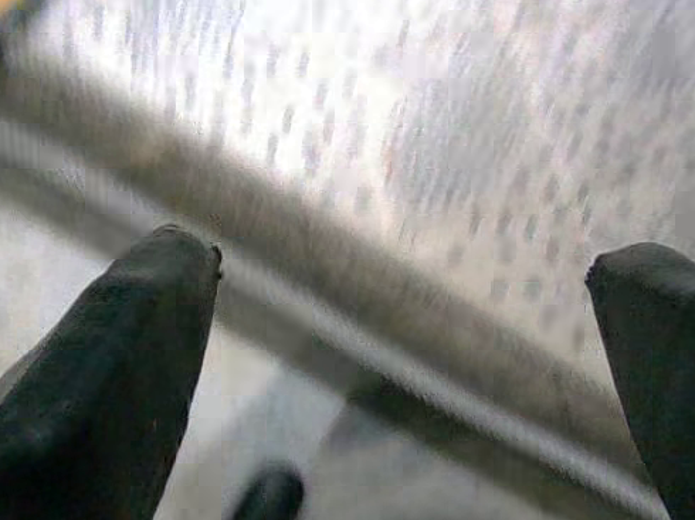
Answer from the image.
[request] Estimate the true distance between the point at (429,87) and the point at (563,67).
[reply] 2.9 inches.
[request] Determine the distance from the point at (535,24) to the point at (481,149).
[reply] 3.1 inches.
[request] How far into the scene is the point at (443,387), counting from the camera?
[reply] 13.4 inches.
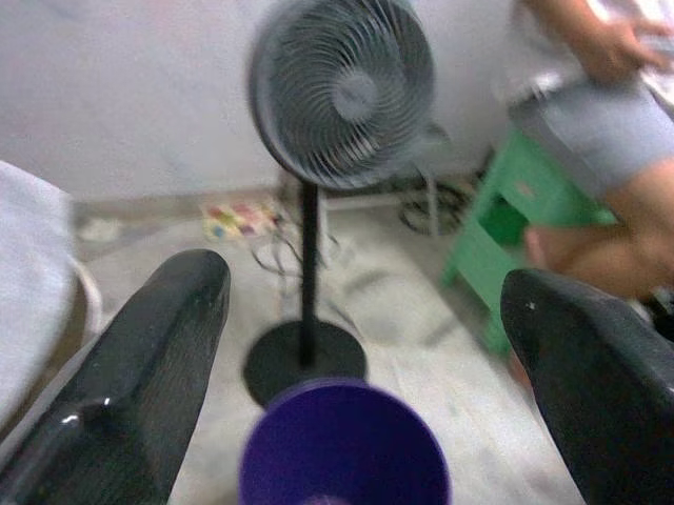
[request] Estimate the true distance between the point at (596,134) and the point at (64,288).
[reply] 31.9 inches.
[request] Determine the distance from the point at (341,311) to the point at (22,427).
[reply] 43.3 inches.
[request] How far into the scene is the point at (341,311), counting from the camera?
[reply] 45.1 inches.
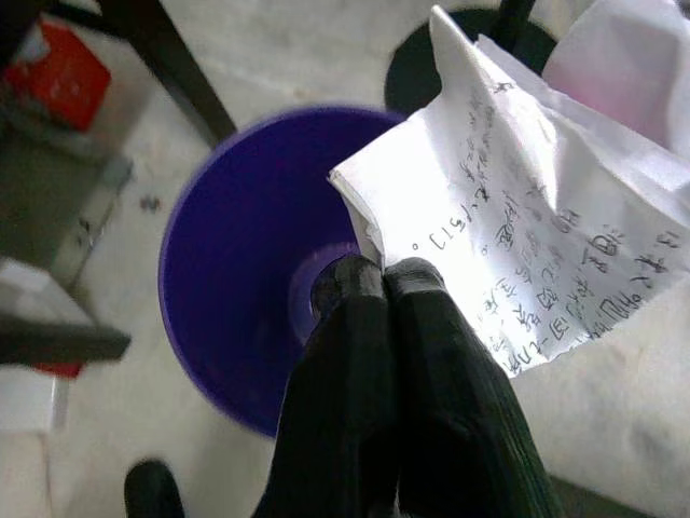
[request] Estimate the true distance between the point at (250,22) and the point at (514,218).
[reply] 27.8 inches.
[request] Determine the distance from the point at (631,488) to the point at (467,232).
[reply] 24.9 inches.
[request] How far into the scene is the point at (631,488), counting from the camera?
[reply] 22.1 inches.
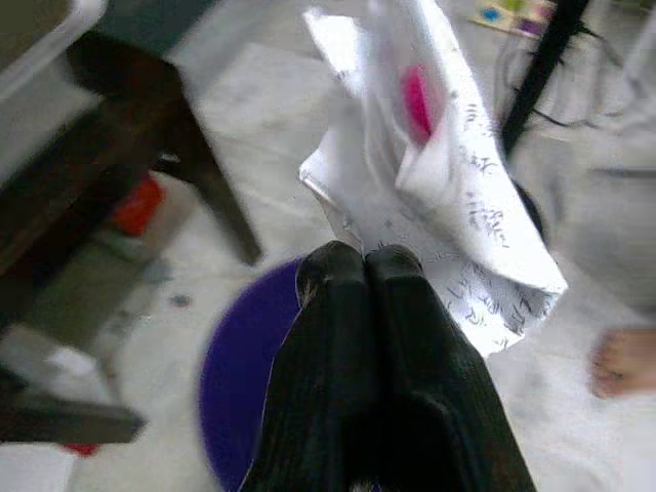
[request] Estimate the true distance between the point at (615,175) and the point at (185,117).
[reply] 31.4 inches.
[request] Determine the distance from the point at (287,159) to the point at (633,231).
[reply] 26.5 inches.
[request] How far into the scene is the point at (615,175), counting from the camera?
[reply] 31.5 inches.
